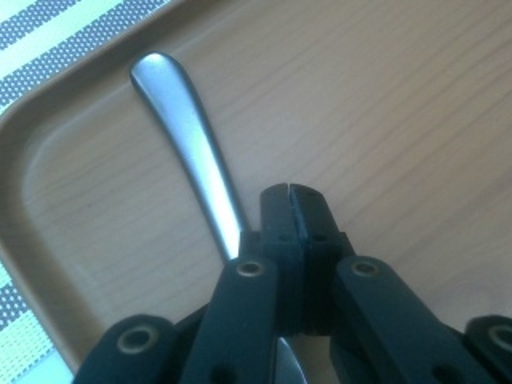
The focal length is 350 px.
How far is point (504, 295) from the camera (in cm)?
11.1
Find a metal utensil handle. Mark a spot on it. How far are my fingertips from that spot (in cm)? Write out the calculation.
Where the fingertips would meet: at (284, 215), depth ≈ 11.4 cm
Metal utensil handle: at (183, 133), depth ≈ 11.8 cm
Forward = object depth - fingertip depth = 11.8 - 11.4 = 0.4 cm
Right of the fingertips ≈ -3.4 cm
Down from the fingertips ≈ -2.7 cm
Total distance = √(forward² + right² + down²) = √(0.4² + (-3.4)² + (-2.7)²) = 4.4 cm
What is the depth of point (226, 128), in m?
0.123
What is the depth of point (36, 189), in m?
0.114
